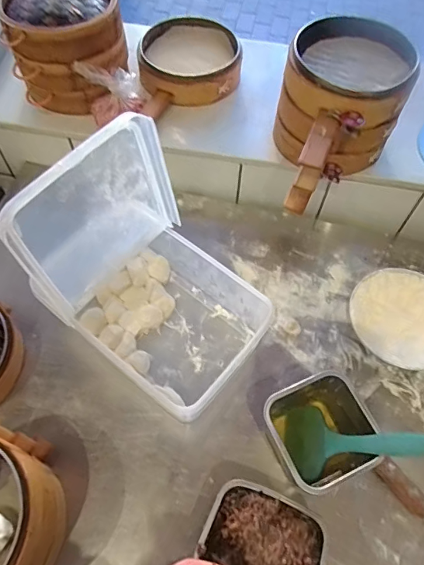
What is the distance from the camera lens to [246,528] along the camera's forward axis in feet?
1.568

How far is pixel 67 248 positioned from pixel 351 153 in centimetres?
43.4

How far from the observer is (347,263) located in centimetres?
74.0

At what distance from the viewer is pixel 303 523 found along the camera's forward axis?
49.1 cm

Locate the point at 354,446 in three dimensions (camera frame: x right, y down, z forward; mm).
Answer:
(172, 198, 528)

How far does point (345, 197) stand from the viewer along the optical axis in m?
0.747

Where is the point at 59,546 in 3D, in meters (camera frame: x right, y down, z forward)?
(-0.181, 0.313, 0.520)

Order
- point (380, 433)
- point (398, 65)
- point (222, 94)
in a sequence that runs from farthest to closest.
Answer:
1. point (222, 94)
2. point (398, 65)
3. point (380, 433)

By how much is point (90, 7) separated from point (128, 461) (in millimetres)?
669

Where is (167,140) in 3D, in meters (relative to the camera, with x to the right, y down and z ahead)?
(-0.078, -0.249, 0.768)

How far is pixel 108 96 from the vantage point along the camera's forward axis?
0.721 meters

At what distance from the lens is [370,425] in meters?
0.522

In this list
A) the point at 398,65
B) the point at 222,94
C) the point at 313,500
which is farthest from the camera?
the point at 222,94

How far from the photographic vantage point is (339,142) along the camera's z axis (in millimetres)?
640

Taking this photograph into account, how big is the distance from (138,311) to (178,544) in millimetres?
308

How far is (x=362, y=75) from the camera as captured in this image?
0.625 meters

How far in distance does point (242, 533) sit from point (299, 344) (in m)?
0.279

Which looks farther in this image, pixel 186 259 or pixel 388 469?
pixel 186 259

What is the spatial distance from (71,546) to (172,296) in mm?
360

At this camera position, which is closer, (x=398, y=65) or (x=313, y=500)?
(x=313, y=500)

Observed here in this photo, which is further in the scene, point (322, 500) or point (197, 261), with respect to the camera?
point (197, 261)

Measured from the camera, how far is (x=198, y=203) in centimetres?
79.6

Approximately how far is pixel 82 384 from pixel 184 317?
7.06 inches
